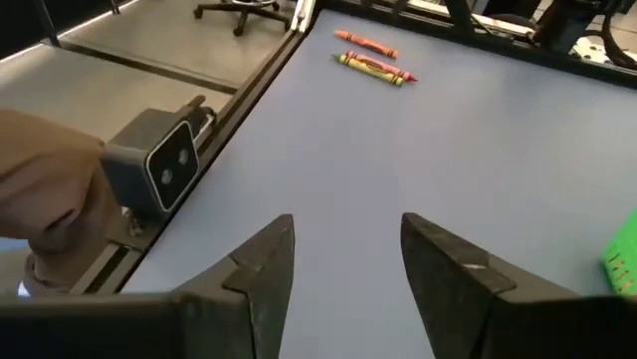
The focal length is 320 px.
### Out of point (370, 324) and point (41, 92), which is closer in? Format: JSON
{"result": "point (370, 324)"}

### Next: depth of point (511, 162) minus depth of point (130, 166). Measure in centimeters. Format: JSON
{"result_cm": 14.4}

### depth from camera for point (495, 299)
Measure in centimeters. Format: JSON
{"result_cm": 5.9}

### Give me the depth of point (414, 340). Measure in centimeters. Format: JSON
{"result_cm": 17.4}

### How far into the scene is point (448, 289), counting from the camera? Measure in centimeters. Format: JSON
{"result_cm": 7.6}

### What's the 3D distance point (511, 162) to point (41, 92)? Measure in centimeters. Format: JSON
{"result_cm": 184.4}

